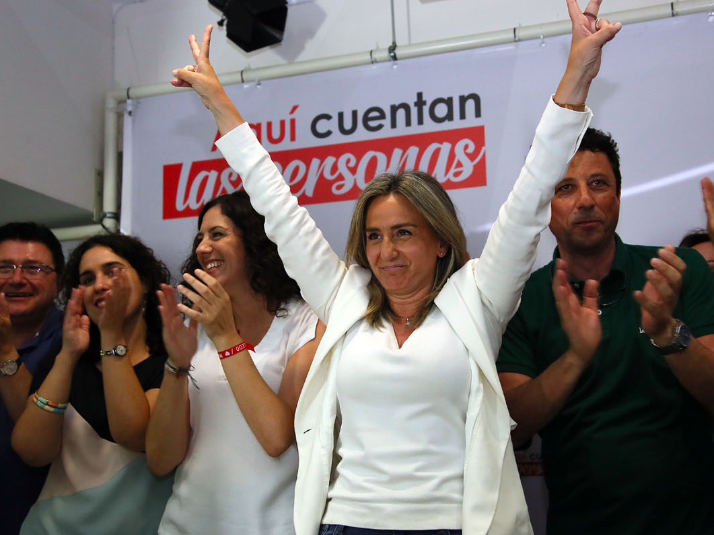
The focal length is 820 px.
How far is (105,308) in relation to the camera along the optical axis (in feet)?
7.80

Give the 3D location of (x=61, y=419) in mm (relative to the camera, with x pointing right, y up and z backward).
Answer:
(-856, -442, -2402)

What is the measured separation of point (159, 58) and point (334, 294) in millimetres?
2305

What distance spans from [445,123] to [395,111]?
0.22m

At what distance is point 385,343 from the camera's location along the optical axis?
191 centimetres

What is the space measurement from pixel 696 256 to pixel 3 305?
2160mm

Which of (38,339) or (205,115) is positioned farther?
(205,115)

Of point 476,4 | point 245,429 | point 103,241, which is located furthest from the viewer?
point 476,4

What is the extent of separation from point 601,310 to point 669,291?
1.04 feet

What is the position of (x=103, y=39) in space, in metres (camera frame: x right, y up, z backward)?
(-1.22, 1.10, -3.97)

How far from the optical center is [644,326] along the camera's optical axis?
1.90 meters

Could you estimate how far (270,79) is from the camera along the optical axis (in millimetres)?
3485

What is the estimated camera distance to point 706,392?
196cm

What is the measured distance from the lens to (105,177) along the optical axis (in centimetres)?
371

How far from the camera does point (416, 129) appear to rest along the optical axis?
3224mm

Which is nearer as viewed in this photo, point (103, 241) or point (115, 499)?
point (115, 499)

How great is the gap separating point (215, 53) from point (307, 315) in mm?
1851

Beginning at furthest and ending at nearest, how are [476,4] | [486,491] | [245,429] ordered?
[476,4]
[245,429]
[486,491]

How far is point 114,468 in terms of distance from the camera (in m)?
2.41

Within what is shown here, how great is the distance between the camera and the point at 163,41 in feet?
12.9

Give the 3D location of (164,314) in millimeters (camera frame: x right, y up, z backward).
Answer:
(-517, -127, -2216)

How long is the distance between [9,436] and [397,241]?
1.48 m
